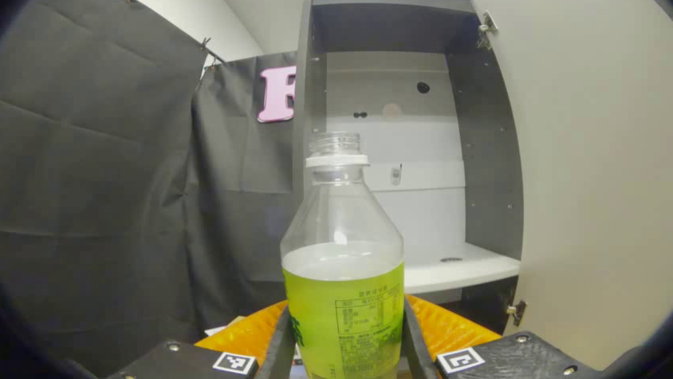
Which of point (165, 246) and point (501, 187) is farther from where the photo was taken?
point (165, 246)

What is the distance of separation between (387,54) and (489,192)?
0.57 m

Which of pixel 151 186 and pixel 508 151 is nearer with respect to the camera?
pixel 508 151

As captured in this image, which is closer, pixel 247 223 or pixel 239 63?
pixel 247 223

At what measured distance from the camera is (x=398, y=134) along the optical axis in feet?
2.24

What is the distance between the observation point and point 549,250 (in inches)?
11.04

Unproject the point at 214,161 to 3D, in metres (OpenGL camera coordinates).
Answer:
(-0.572, 0.137, -1.094)

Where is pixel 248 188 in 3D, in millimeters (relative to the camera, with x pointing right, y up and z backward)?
(-394, -2, -1094)

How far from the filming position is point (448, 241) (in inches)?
26.03

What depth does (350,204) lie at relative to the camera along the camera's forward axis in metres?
0.12

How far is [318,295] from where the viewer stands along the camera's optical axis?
0.10m

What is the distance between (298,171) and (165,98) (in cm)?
105.1

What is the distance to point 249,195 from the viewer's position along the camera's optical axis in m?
1.07

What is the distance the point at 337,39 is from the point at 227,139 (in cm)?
79.5

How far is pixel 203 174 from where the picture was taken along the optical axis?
1.08 m

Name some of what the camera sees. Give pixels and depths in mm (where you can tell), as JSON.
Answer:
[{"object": "pale cabinet door", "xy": [596, 153]}, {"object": "open cabinet", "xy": [389, 139], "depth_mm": 682}, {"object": "clear bottle", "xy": [342, 289]}]

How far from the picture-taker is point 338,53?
2.301ft

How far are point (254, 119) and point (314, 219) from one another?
121.4 centimetres
